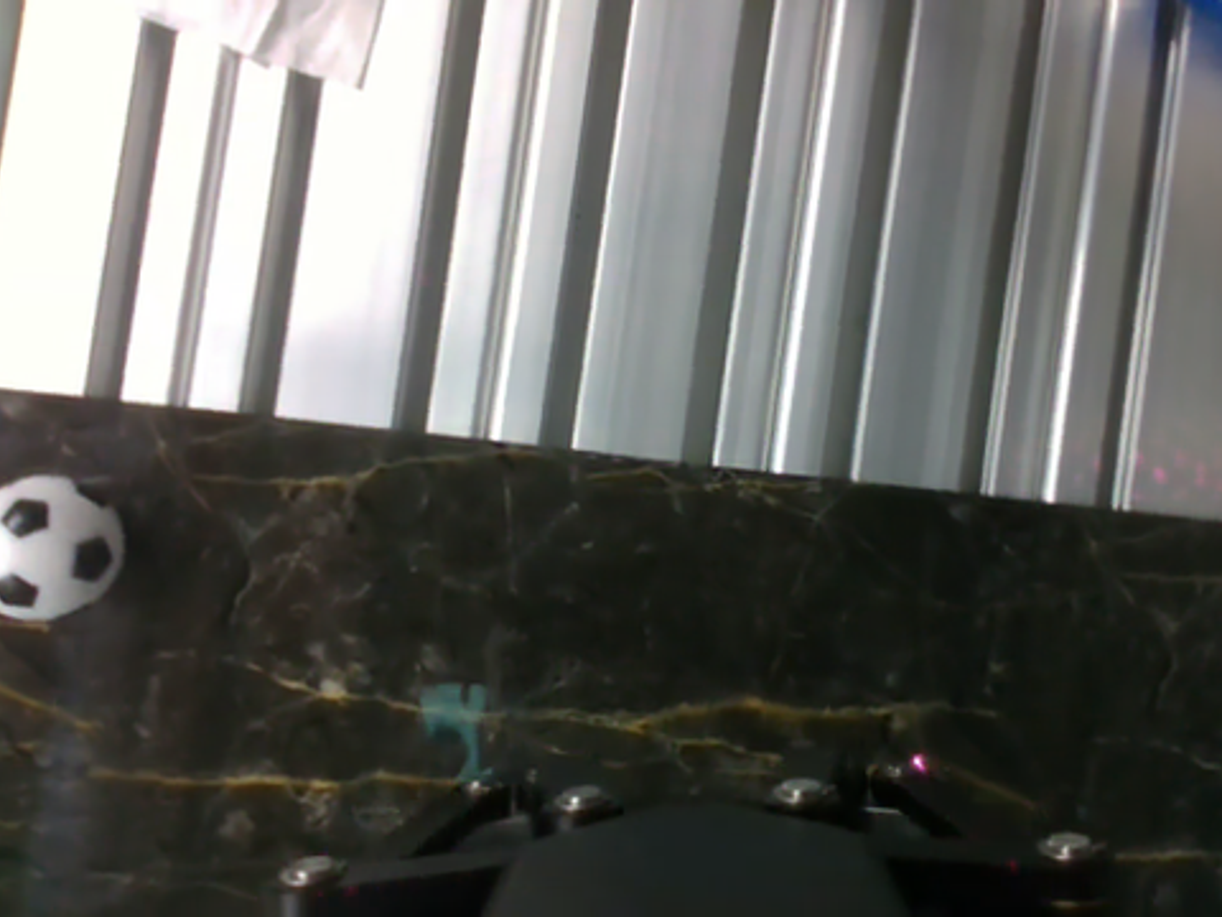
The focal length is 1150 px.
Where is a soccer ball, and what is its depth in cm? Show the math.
Position in the image: (47, 536)
Endpoints: (43, 477), (43, 620)
Apparent size = 620 - 477 = 143 px
Actual size: about 3.4 cm
Distance = focal length * actual size / apparent size = 1150 * 3.4 / 143 = 27.3 cm
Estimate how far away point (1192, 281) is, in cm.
33.7
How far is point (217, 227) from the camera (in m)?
0.310
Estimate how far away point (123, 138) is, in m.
0.308
